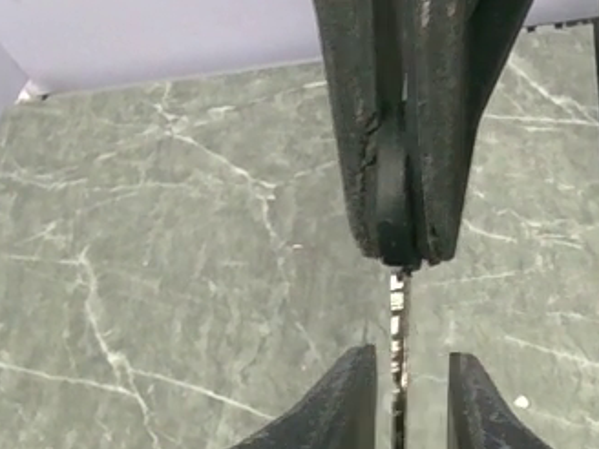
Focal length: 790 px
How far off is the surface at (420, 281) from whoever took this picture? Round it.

66 cm

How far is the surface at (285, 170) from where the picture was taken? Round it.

80 cm

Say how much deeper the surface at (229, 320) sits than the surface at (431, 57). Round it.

59 cm

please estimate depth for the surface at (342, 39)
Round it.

12 cm

